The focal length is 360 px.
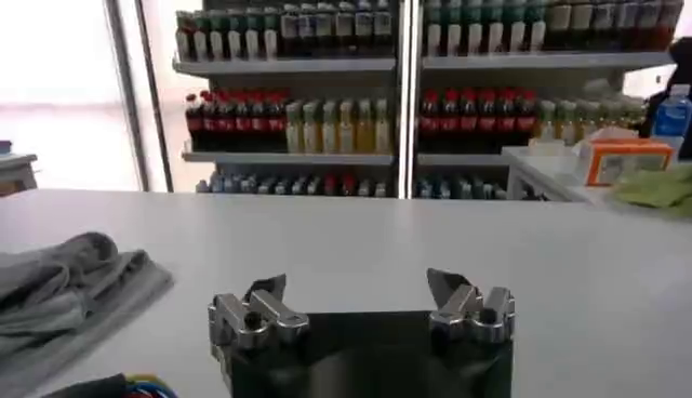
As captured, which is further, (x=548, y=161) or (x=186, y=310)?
(x=548, y=161)

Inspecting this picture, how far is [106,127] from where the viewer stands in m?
2.195

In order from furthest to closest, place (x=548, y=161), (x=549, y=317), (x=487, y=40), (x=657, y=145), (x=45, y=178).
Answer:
(x=45, y=178), (x=487, y=40), (x=548, y=161), (x=657, y=145), (x=549, y=317)

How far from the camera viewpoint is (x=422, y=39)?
119.7 cm

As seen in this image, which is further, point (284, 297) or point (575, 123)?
point (575, 123)

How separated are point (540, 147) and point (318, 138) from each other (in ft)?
2.629

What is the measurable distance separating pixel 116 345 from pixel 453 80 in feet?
5.148

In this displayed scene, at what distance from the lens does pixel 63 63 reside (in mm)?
2084

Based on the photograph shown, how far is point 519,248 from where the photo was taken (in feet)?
1.636

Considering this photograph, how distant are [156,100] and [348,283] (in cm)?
131.9

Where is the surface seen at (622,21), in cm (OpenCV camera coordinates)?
(94.2, -63.9, 122.6)

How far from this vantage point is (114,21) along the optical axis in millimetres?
1964

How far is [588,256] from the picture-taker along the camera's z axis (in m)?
0.472

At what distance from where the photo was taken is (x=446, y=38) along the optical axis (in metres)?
1.316

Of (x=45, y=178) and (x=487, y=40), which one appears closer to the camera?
(x=487, y=40)

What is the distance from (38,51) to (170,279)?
2.498 metres

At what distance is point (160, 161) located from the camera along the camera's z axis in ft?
7.321

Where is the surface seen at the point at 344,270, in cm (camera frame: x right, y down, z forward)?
(-0.7, 8.0, 44.5)

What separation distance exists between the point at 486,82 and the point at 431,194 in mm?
563

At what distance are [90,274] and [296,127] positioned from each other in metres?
1.116

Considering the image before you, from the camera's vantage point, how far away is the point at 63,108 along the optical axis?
2178 mm

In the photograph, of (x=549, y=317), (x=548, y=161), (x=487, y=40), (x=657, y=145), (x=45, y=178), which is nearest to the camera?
(x=549, y=317)

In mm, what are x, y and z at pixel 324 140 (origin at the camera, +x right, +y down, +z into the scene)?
(-101, -264, 1438)
